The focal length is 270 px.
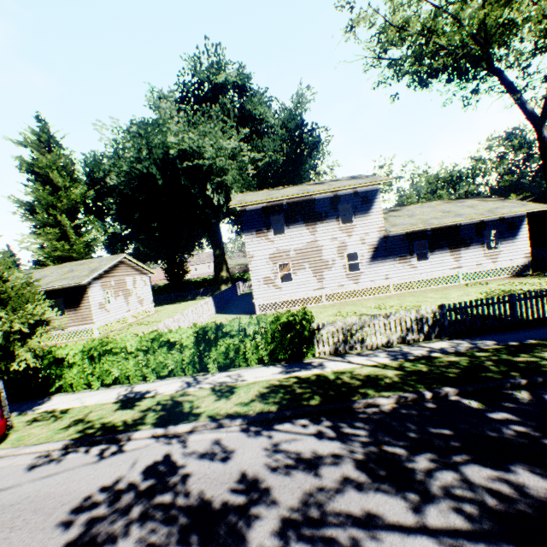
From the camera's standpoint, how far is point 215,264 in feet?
131

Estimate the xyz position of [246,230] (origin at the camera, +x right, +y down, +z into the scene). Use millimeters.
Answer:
(-1984, -3181, 20156)

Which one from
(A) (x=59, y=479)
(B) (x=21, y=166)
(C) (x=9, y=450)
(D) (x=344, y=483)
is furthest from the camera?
(B) (x=21, y=166)

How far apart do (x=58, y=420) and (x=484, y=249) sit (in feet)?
83.1

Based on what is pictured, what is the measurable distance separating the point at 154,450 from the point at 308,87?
44856 mm

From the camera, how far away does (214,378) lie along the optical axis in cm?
955

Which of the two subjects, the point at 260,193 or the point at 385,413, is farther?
the point at 260,193

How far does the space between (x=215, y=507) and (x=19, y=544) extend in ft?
10.3

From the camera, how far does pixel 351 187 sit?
1864cm

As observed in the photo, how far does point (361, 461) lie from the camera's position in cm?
494

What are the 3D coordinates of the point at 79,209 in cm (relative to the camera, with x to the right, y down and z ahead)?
(-2028, -664, 2853)

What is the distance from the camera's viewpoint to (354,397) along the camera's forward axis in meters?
6.87

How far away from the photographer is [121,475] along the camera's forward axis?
5.55m

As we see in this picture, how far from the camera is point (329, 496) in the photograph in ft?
14.2

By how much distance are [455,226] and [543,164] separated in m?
9.68

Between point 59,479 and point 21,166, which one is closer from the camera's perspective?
point 59,479

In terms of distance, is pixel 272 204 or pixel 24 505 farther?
pixel 272 204

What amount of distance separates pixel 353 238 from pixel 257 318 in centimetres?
1233

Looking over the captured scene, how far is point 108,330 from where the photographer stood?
23.5 m

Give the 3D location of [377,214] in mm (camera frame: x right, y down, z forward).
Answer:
(7540, -4313, 19859)

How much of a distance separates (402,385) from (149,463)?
6229 mm

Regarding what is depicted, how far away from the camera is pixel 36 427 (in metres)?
7.93

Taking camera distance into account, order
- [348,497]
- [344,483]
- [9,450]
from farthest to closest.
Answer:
[9,450]
[344,483]
[348,497]
